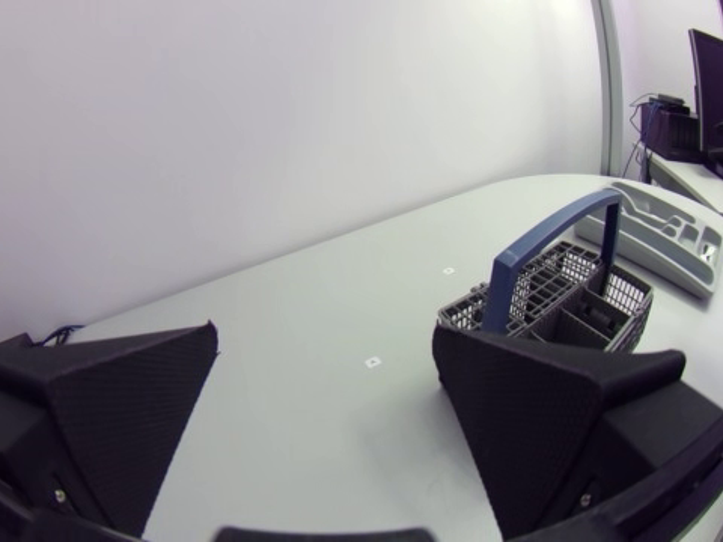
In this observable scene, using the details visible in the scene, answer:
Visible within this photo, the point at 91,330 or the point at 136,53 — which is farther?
the point at 91,330

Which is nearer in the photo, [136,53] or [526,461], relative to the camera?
[526,461]

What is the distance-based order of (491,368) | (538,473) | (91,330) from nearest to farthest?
(538,473), (491,368), (91,330)

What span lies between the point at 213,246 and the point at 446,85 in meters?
0.68

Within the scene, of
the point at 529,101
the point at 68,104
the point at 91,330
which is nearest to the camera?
the point at 68,104

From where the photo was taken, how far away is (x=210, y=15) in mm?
455

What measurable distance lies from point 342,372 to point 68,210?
1.989 ft

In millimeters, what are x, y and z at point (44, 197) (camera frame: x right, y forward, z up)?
(-622, 444, 133)

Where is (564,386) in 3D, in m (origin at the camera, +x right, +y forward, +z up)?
(0.037, 0.052, -0.021)

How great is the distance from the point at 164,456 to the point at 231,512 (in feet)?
0.98

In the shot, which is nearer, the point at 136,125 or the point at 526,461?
the point at 526,461

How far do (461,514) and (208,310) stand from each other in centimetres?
53.1

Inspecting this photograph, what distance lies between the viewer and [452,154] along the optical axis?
0.84 metres

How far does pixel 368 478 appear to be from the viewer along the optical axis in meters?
0.30

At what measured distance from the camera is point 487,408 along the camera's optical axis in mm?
76

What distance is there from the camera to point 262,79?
56.2 cm

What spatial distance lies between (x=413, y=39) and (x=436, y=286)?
0.57 m

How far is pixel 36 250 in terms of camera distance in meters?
0.47

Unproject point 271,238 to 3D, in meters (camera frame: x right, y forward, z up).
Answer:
(-0.194, 0.719, 0.069)

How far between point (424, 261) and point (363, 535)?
475mm

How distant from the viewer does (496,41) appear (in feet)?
2.47

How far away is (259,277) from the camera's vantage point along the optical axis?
66.5cm

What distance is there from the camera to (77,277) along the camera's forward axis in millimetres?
544
